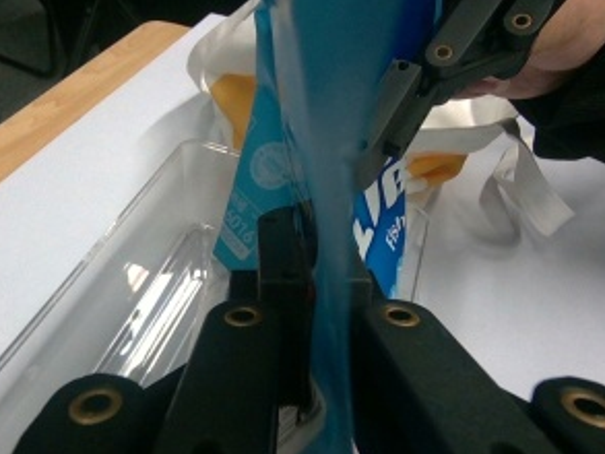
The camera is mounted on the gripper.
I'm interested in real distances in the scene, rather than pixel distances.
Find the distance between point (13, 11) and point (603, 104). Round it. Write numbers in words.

Eighty-nine inches

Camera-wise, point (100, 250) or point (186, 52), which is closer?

Point (100, 250)

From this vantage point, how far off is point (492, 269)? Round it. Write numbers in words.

Fourteen inches

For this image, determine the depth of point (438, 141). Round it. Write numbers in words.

Twelve inches

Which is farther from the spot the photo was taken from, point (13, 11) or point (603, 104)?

Point (13, 11)

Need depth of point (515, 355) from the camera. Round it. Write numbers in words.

Twelve inches

